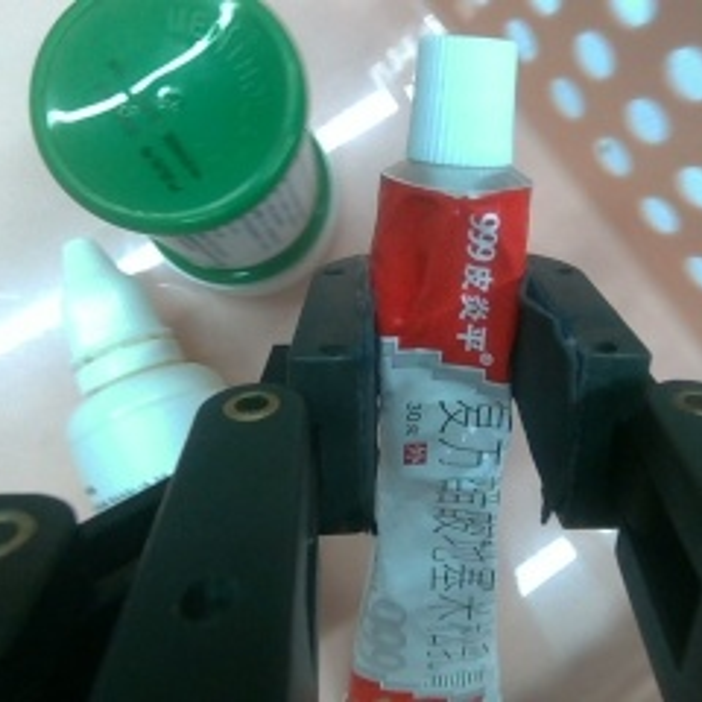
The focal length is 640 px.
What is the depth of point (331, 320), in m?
0.091
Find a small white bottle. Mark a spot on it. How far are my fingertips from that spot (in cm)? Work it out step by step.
Where the fingertips would meet: at (438, 324), depth ≈ 10.8 cm
Small white bottle: at (144, 387), depth ≈ 11.3 cm
Ahead = object depth - fingertip depth = 11.3 - 10.8 = 0.5 cm
Right of the fingertips ≈ -5.2 cm
Down from the fingertips ≈ 1.1 cm
Distance = √(ahead² + right² + down²) = √(0.5² + (-5.2)² + 1.1²) = 5.3 cm
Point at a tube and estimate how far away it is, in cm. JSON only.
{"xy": [454, 191], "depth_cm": 9.0}
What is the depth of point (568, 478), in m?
0.084
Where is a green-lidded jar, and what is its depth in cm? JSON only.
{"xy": [179, 147], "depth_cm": 9.0}
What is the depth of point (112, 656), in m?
0.047
